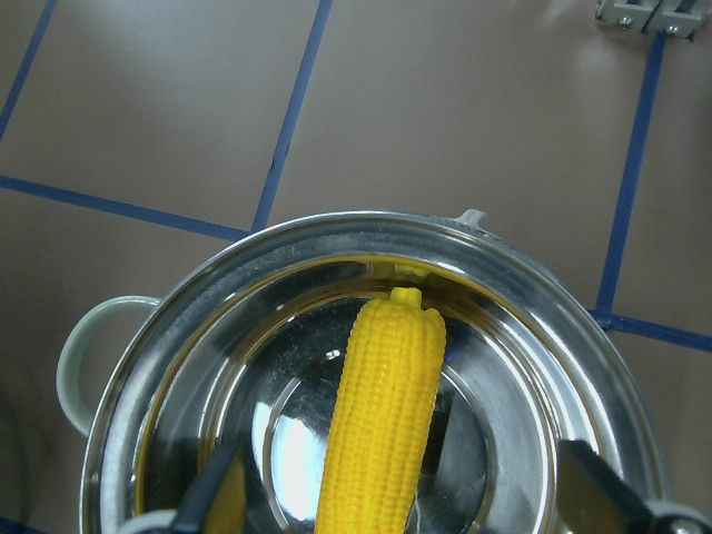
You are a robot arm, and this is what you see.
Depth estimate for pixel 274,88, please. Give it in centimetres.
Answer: 39.2 centimetres.
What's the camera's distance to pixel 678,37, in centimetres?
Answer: 36.2 centimetres.
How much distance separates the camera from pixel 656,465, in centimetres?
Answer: 19.7 centimetres.
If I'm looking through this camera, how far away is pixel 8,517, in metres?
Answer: 0.354 metres.
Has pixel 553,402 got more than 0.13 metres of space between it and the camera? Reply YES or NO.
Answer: YES.
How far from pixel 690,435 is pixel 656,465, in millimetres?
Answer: 151 millimetres.
